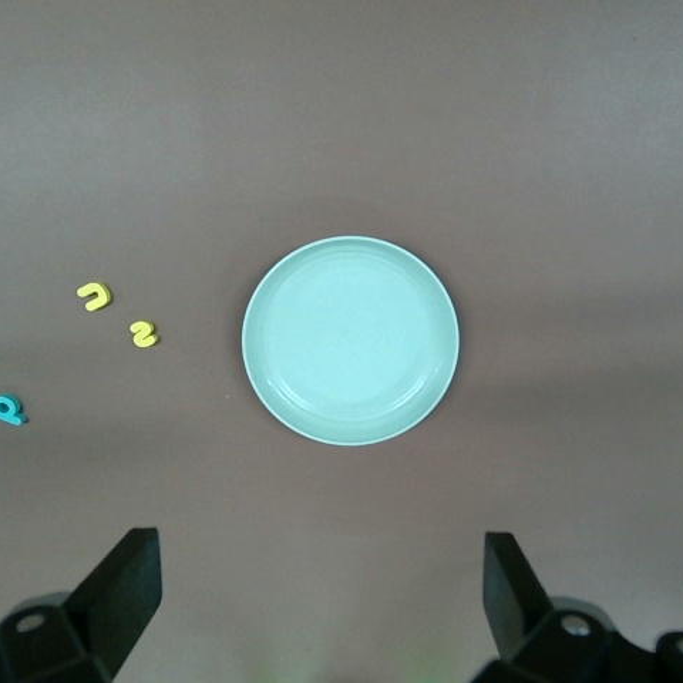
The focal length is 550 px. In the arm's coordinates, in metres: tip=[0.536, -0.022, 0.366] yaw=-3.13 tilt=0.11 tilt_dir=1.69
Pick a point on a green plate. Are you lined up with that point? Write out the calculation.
Green plate: at (350, 342)
Spot straight below the gripper: (343, 319)
Gap right in the picture ≈ 0.007 m
Gap up in the picture ≈ -0.023 m
Picture right, in the arm's axes = (cos(yaw), sin(yaw)) = (cos(-3.13), sin(-3.13)) = (-1.000, -0.012)
Picture up, in the arm's axes = (-sin(yaw), cos(yaw)) = (0.012, -1.000)
Move = gap right * picture right + gap up * picture up = 0.007 * (-1.000, -0.012) + (-0.023) * (0.012, -1.000) = (-0.007, 0.023) m
Goal = tip + move = (0.536, -0.022) + (-0.007, 0.023) = (0.529, 0.001) m
Distance to move = sqrt((-0.007)^2 + 0.023^2) = 0.024 m
Lined up (within 0.02 m)? 0.024 >= 0.02, so no
